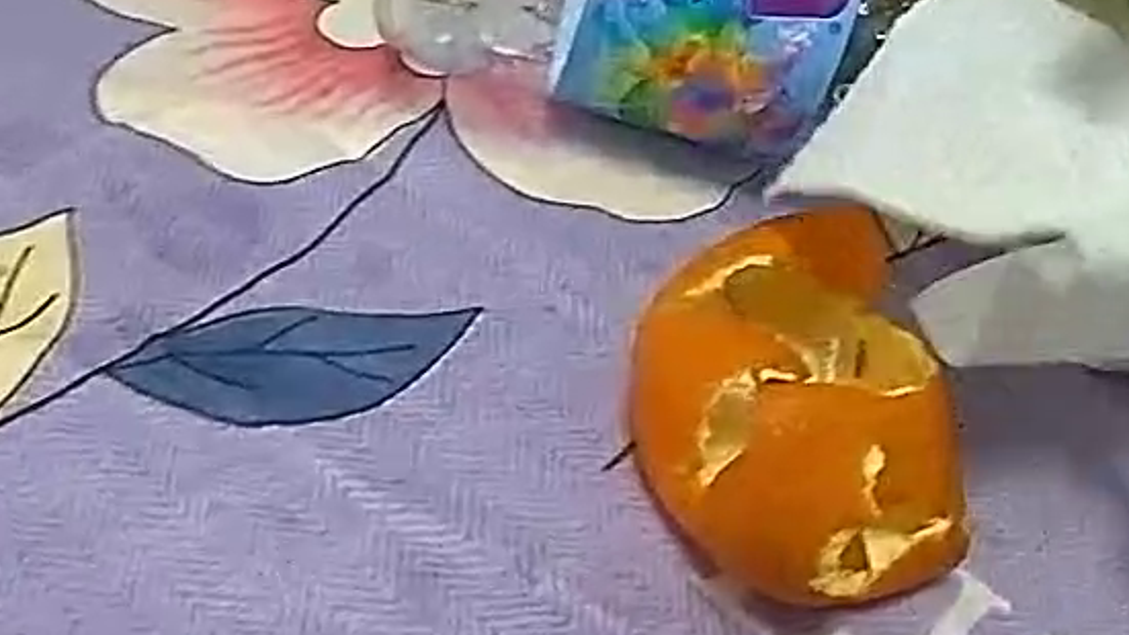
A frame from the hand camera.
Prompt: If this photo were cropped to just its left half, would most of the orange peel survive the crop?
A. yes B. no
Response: B. no

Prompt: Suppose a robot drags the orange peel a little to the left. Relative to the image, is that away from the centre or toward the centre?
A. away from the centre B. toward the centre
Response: B. toward the centre

